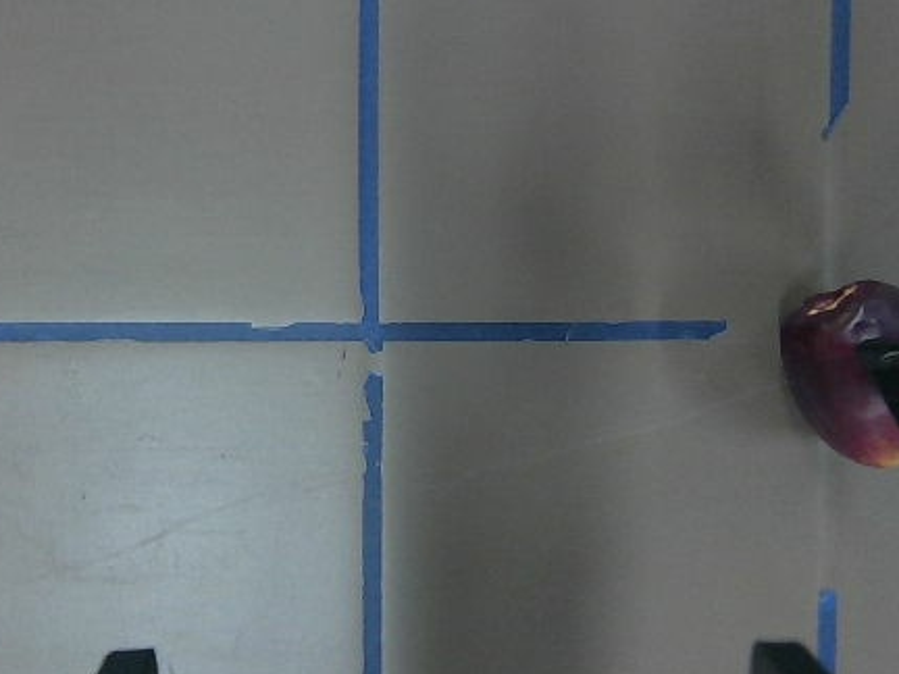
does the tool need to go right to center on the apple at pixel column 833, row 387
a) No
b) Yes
b
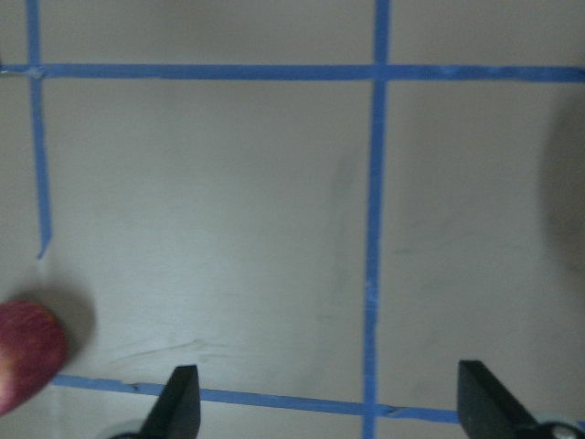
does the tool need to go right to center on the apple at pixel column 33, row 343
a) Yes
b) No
b
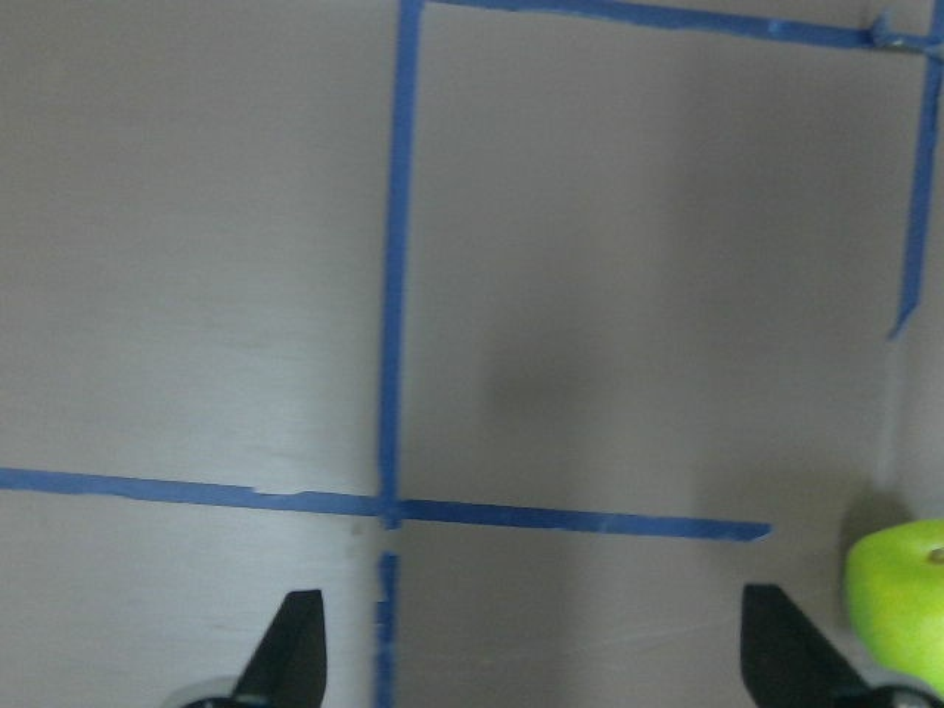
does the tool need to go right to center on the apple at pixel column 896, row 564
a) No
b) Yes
b
